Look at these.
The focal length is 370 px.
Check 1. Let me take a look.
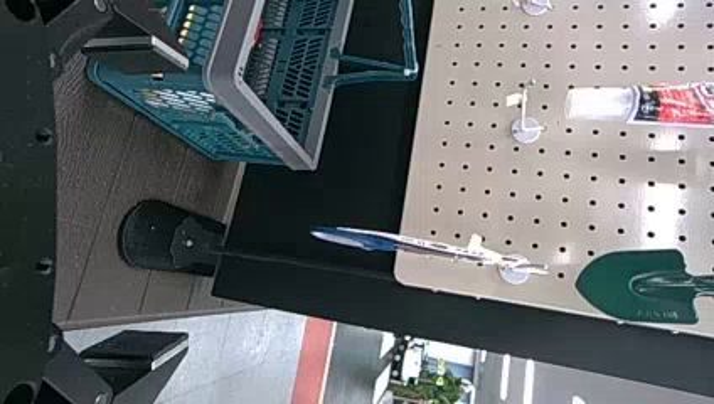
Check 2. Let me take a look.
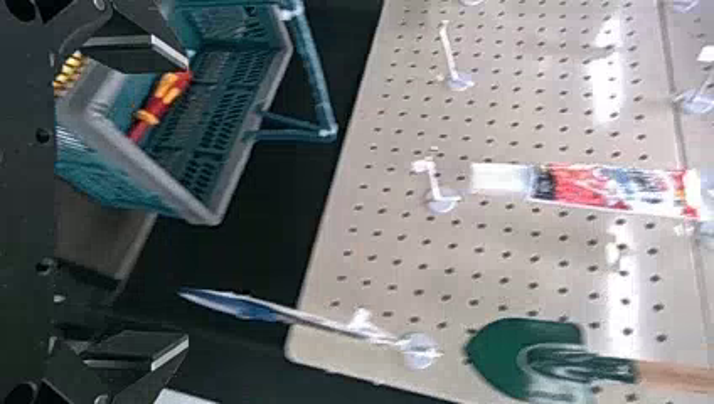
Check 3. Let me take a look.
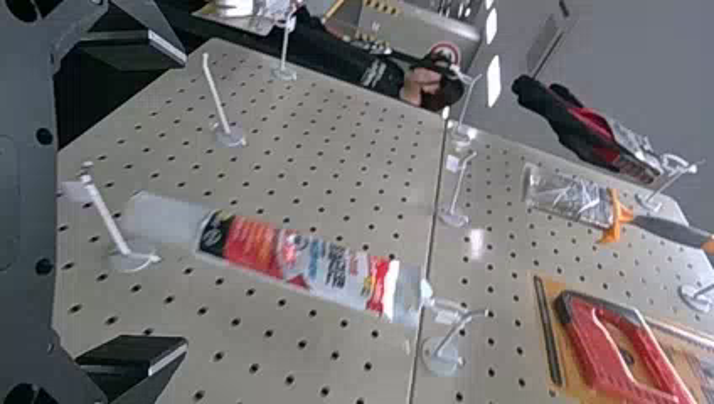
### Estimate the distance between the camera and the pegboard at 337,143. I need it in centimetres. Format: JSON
{"result_cm": 48.2}

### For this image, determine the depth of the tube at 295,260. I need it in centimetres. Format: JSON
{"result_cm": 24.2}

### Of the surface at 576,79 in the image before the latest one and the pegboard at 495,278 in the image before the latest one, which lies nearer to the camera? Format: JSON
{"result": "pegboard at 495,278 in the image before the latest one"}

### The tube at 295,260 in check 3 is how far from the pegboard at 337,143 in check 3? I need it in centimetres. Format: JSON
{"result_cm": 26.6}

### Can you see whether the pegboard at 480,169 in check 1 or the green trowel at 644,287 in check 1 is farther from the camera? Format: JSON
{"result": "pegboard"}

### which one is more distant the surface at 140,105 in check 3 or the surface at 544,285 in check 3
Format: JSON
{"result": "surface at 140,105 in check 3"}

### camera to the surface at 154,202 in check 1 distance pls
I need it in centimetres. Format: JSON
{"result_cm": 40.6}

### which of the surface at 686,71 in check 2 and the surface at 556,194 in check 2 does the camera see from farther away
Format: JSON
{"result": "surface at 686,71 in check 2"}

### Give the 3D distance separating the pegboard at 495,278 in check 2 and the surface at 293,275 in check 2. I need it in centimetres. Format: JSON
{"result_cm": 23.6}

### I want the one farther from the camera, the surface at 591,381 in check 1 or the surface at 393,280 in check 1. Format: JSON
{"result": "surface at 591,381 in check 1"}

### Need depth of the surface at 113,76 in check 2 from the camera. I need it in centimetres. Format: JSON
{"result_cm": 27.1}

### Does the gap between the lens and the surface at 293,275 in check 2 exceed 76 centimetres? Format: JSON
{"result": false}

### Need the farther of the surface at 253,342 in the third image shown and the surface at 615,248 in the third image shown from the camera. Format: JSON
{"result": "surface at 615,248 in the third image shown"}

